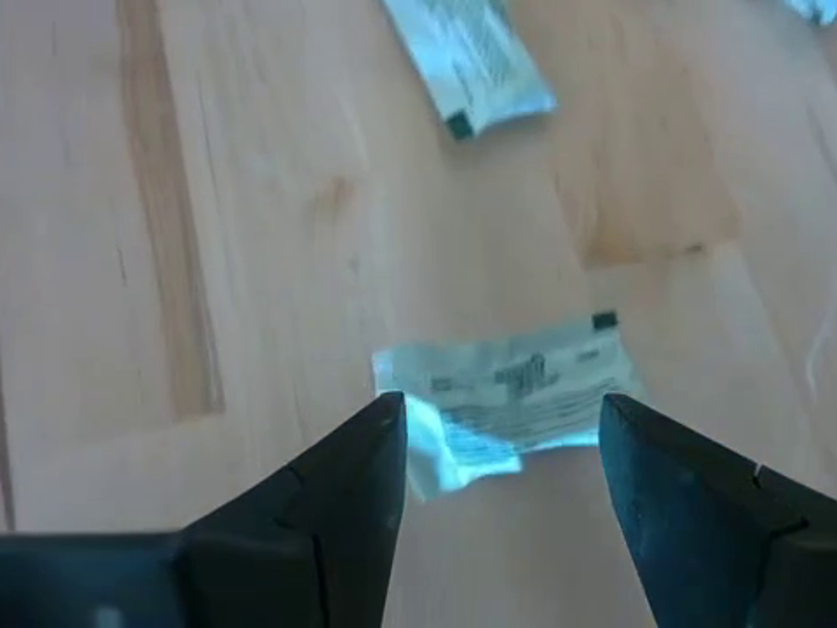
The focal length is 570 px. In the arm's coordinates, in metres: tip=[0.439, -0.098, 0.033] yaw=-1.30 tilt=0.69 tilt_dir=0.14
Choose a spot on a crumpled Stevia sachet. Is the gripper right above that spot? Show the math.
Crumpled Stevia sachet: at (506, 396)
Going straight down, the gripper lands at: (497, 426)
Offset right in the image ≈ 0.002 m
Offset up in the image ≈ 0.007 m
Image right, in the arm's axes = (cos(yaw), sin(yaw)) = (cos(-1.30), sin(-1.30)) = (0.267, -0.964)
Image up, in the arm's axes = (-sin(yaw), cos(yaw)) = (0.964, 0.267)
Move = offset right × image right + offset up × image up = 0.002 × (0.267, -0.964) + 0.007 × (0.964, 0.267) = (0.007, 0.000) m
Goal = tip + move = (0.439, -0.098) + (0.007, 0.000) = (0.446, -0.098) m
Distance to move = √(0.007² + 0.000²) = 0.007 m
Lined up (within 0.02 m)? 0.007 < 0.02, so yes
